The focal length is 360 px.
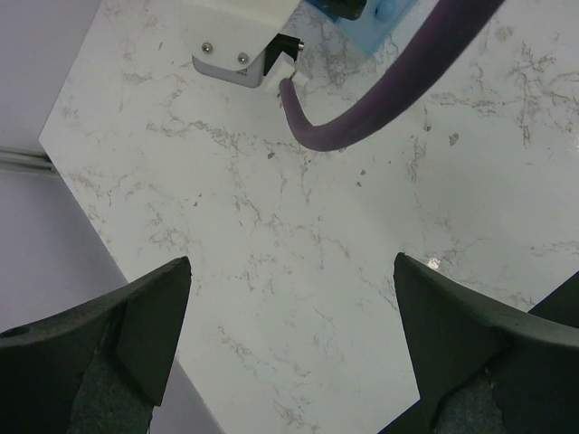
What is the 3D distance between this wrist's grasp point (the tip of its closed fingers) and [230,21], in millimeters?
122

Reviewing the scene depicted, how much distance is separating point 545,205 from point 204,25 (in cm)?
27.9

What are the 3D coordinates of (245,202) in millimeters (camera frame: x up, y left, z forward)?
(19, 58, 418)

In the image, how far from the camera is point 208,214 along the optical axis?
44.6cm

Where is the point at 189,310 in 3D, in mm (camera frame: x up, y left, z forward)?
(-120, 137, 461)

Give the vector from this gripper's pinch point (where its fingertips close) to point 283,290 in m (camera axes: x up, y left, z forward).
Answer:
(-0.061, 0.010, 0.244)

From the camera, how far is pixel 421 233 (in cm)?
32.4

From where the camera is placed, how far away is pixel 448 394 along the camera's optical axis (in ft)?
0.32

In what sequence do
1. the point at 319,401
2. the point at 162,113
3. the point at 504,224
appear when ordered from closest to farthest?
the point at 504,224 → the point at 319,401 → the point at 162,113

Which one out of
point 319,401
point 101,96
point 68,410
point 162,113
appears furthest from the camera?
point 101,96

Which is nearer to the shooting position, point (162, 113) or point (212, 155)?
point (212, 155)

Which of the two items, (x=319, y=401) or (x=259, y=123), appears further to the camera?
(x=259, y=123)

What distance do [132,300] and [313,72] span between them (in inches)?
13.36

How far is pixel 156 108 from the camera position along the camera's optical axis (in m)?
0.49

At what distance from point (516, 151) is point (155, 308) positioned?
0.981ft

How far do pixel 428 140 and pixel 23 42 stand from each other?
23.83 inches

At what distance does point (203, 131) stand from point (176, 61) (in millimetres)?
113

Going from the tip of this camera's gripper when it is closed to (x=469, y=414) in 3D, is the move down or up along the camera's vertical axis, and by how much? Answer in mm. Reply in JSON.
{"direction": "down", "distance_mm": 29}

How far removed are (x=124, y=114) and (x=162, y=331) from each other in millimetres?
501

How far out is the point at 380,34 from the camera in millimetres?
331

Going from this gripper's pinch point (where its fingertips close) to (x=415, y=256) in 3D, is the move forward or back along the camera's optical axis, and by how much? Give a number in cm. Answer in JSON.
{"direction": "forward", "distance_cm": 17.7}

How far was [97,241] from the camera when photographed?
57.7 cm

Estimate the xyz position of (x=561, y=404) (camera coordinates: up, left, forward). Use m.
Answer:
(-0.031, -0.044, 0.059)

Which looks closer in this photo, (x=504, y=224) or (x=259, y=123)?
(x=504, y=224)

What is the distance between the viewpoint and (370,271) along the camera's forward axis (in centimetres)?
34.6

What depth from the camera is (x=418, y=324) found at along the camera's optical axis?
11.9 centimetres

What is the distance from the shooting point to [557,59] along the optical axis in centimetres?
27.5
